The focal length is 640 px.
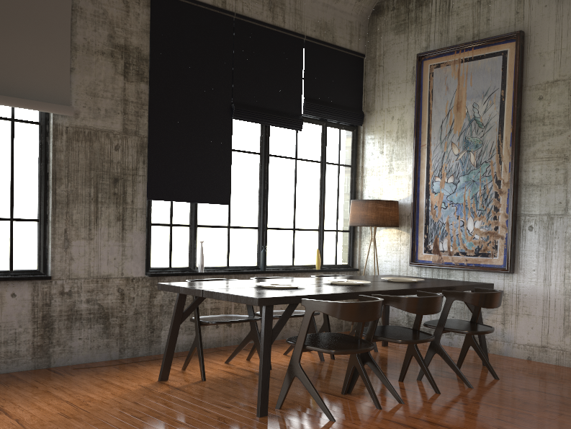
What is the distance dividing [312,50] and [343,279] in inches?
147

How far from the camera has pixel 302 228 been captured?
956 centimetres

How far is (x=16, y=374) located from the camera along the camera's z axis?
21.6ft

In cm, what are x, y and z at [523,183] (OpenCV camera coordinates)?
(307, -40, 821)

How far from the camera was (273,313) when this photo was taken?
7.43m

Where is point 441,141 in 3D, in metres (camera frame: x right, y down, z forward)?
(2.22, -1.03, 9.13)

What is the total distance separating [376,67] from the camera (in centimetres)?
1019

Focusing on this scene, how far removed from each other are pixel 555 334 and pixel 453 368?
6.68 ft

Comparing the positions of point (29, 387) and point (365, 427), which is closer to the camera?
point (365, 427)

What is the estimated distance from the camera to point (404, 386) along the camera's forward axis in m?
6.44

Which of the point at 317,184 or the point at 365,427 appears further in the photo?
the point at 317,184

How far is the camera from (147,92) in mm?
7763

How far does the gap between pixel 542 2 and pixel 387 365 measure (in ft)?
16.2

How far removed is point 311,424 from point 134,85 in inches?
180

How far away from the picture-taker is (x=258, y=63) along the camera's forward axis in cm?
892

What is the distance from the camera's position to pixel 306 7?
9.48m

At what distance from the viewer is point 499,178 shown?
840cm

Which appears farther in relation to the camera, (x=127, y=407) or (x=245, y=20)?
(x=245, y=20)

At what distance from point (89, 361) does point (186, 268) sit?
167 centimetres

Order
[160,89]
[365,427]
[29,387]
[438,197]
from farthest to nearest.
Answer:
1. [438,197]
2. [160,89]
3. [29,387]
4. [365,427]

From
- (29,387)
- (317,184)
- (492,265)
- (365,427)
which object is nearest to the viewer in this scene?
(365,427)

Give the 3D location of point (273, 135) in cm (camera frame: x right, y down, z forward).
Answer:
(-17, -112, 919)

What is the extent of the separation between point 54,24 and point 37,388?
12.4ft
